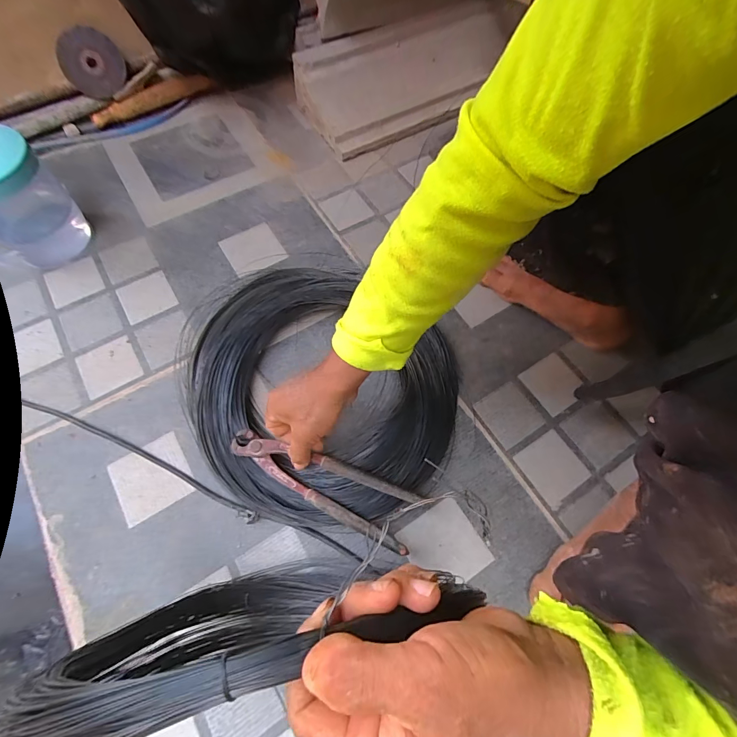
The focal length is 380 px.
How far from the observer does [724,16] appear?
139 mm

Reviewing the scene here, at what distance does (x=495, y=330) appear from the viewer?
0.554 m

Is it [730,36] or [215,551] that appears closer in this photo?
[730,36]

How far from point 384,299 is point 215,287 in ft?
1.096

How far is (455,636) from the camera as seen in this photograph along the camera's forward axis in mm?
160

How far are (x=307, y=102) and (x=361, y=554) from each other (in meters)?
0.718

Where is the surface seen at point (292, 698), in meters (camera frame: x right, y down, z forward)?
(-0.033, 0.143, 0.165)

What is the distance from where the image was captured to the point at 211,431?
448 millimetres

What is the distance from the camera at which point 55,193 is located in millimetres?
529

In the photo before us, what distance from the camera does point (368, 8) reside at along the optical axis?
23.31 inches

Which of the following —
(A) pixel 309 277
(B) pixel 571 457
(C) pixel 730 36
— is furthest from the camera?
(A) pixel 309 277

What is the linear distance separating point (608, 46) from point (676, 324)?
277 mm

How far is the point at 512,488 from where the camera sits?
0.465m

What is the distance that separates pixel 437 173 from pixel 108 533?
48.9 centimetres

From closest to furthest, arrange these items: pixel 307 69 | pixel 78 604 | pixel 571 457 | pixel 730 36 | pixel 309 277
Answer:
pixel 730 36
pixel 78 604
pixel 571 457
pixel 309 277
pixel 307 69

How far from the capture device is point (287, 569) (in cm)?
41.7

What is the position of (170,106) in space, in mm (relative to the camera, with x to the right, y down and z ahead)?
(-345, -457, 663)

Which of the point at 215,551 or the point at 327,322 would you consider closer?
the point at 215,551

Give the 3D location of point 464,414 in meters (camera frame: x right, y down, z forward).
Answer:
(0.126, 0.061, 0.501)

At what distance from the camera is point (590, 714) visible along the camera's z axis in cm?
15.2

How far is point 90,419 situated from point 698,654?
57.5 centimetres

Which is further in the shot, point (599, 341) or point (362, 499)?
point (599, 341)

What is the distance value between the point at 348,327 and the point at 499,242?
0.472 feet
